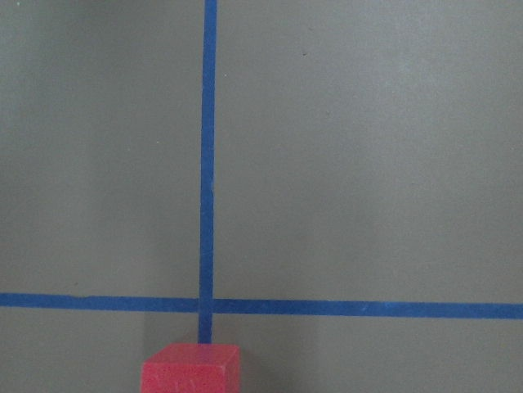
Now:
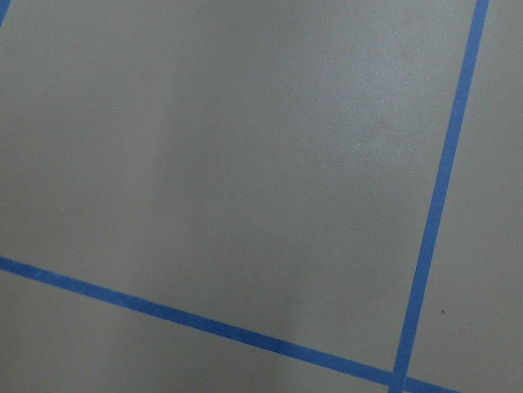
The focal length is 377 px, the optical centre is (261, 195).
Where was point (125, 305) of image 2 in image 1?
[479, 316]
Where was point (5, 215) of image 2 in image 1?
[299, 254]
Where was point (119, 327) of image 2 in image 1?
[481, 342]
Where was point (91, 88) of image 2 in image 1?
[343, 90]
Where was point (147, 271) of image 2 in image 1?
[489, 271]
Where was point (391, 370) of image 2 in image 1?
out of view
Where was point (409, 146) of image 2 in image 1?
out of view
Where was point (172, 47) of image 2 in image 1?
[416, 20]
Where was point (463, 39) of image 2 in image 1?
out of view
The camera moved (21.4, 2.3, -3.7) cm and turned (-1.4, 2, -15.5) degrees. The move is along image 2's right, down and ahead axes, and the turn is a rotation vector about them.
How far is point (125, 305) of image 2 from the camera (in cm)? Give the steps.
Same point in image 1: (479, 316)
Lens distortion: small
With the camera's turn undone = (479, 316) rotated by (1.4, -2, 15.5) degrees = (422, 355)
Shift in x = 422 − 125 = 297 px
Pixels from centre = 422 − 261 = 161 px
Depth = (focal length × move right − pixels from centre × move ahead) / shift = (377 × 21.4 − 161 × (-3.7)) / 297 = (8067.8 − (-595.7)) / 297 = 8663.5 / 297 = 29.2 cm
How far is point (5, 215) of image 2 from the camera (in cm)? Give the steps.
Same point in image 1: (299, 254)
Lens distortion: small
With the camera's turn undone = (299, 254) rotated by (1.4, -2, 15.5) degrees = (270, 251)
Shift in x = 270 − 5 = 265 px
Pixels from centre = 270 − 261 = 9 px
Depth = (focal length × move right − pixels from centre × move ahead) / shift = (377 × 21.4 − 9 × (-3.7)) / 265 = (8067.8 − (-33.3)) / 265 = 8101.1 / 265 = 30.6 cm
